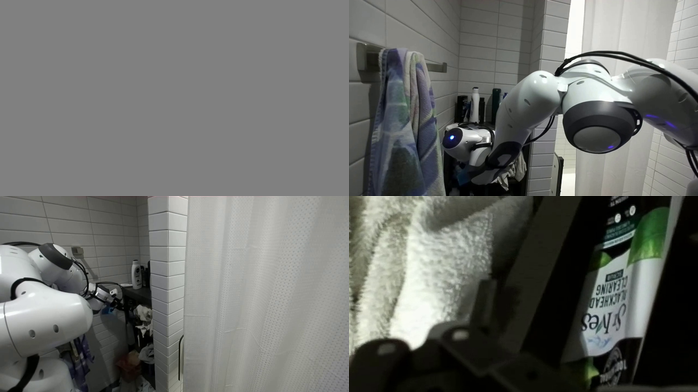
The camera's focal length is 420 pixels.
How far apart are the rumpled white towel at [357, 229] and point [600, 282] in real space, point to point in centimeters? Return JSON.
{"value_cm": 13.2}

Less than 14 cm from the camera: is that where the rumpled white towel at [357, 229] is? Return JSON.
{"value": false}

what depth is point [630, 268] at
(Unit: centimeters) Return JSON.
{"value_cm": 23.0}

